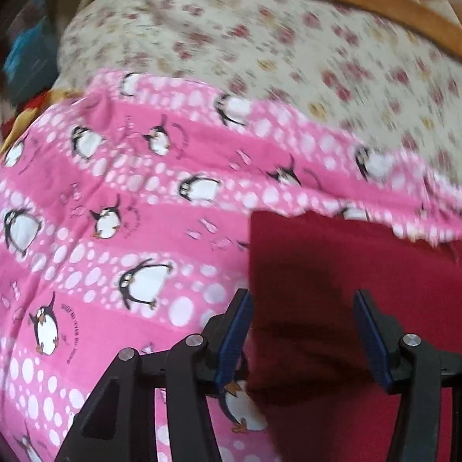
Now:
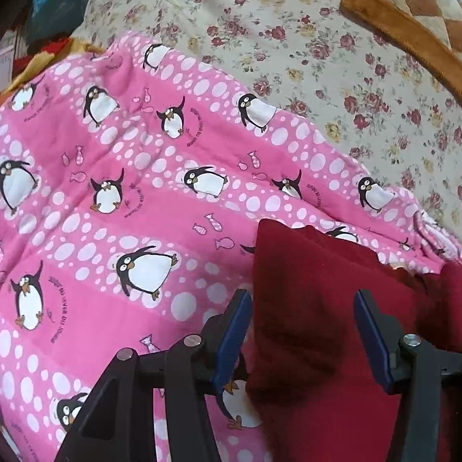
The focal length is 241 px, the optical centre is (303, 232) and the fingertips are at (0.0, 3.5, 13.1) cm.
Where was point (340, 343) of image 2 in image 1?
[348, 330]
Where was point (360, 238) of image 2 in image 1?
[371, 213]
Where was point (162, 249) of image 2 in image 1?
[159, 260]
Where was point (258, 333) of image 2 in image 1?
[258, 331]
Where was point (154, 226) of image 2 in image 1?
[152, 240]
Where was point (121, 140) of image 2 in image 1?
[112, 169]
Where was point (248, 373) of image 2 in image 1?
[250, 372]
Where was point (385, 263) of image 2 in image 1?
[403, 236]
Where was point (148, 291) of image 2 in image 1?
[147, 301]
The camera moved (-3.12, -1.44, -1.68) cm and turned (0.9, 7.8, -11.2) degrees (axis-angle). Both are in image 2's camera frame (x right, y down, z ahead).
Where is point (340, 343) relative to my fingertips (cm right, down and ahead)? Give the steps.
Same point in image 1: (348, 330)
Lens distortion: large, but it mostly cancels out here
Corrected for the turn = (348, 330) rotated by (-0.9, -7.8, 11.2) degrees = (295, 337)
Disparity in x = 295 − 340 = -45 px
Pixels from centre = 295 − 303 = -8 px
Depth = (focal length × move right − pixels from centre × move ahead) / disparity = (241 × (-3.12) − (-8) × (-1.68)) / (-45) = (-751.92 − 13.44) / (-45) = -765.36 / (-45) = 17.0 cm
Right of the camera ≈ 2.9 cm
Down from the camera ≈ 8.5 cm
Offset = (right, down, depth) − fingertips = (2.9, 8.5, 17.0) − (0.0, 3.5, 13.1) = (2.9, 5.0, 3.9) cm
Would the fingertips close on that exact spot? no
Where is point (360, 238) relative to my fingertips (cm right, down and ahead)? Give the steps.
Same point in image 1: (371, 213)
Lens distortion: small
Corrected for the turn = (371, 213) rotated by (-0.9, -7.8, 11.2) degrees = (339, 227)
Disparity in x = 339 − 360 = -21 px
Pixels from centre = 339 − 303 = 36 px
Depth = (focal length × move right − pixels from centre × move ahead) / disparity = (241 × (-3.12) − 36 × (-1.68)) / (-21) = (-751.92 − (-60.48)) / (-21) = -691.44 / (-21) = 32.9 cm
Right of the camera ≈ 8.0 cm
Down from the camera ≈ 0.8 cm
Offset = (right, down, depth) − fingertips = (8.0, 0.8, 32.9) − (0.0, 3.5, 13.1) = (8.0, -2.7, 19.8) cm
Would the fingertips close on that exact spot? no
